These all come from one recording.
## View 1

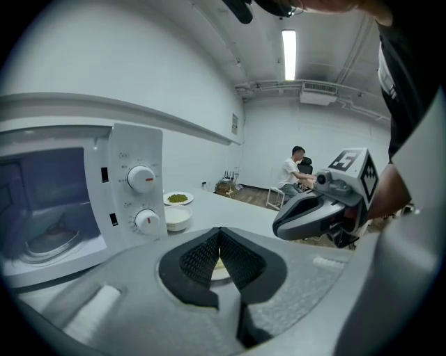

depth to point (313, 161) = 2.5 m
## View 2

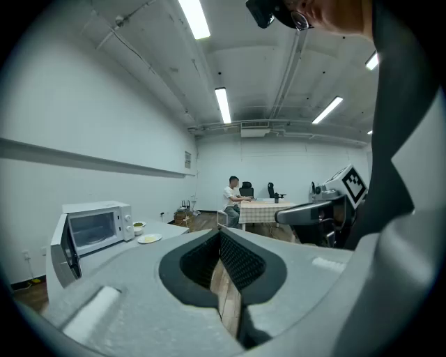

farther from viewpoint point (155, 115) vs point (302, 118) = point (302, 118)
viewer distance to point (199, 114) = 3.0 m
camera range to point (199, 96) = 2.3 m
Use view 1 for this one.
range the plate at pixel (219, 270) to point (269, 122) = 3.8 m
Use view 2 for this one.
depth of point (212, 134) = 4.2 m
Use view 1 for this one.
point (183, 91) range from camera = 1.2 m
